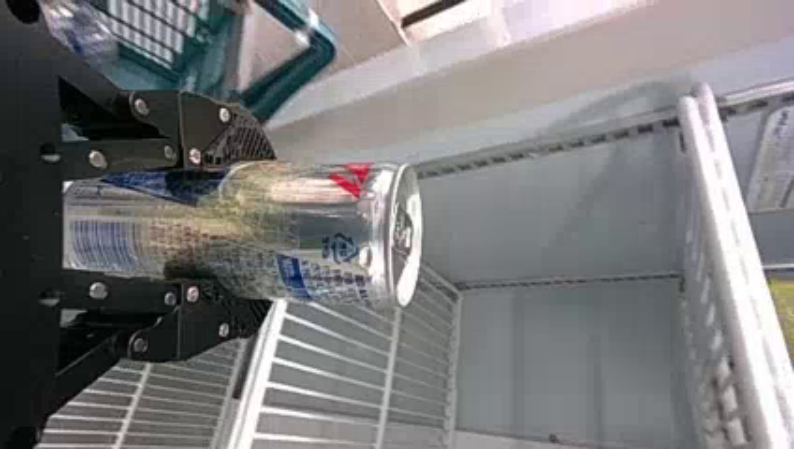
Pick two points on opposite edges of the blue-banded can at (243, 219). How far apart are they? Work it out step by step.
Physical size ≈ 5.0 cm
Endpoints: (242, 296), (244, 163)
Size in pixels = sqrt((244 - 242)^2 + (296 - 163)^2) = 133 px
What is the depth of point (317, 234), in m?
0.136
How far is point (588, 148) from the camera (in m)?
0.290
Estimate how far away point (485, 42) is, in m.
0.246
